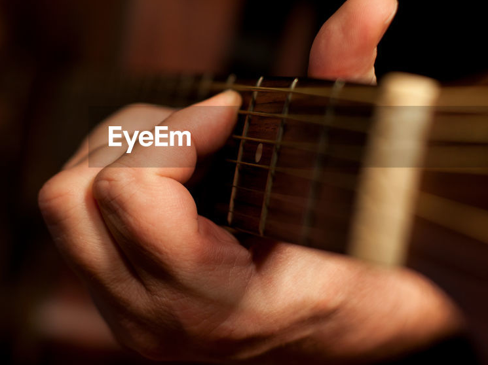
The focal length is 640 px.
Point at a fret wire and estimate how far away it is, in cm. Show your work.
Location: (319, 164)
Endpoints: (302, 243), (337, 78)
Size in the image = √((337 − 302)² + (243 − 78)²) = 169 px
Physical size ≈ 4.4 cm
Depth = focal length × physical size ÷ size in the image = 640 × 4.4 ÷ 169 = 16.7 cm
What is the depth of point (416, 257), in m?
0.153
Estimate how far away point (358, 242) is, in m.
0.151
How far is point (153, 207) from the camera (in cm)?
18.9
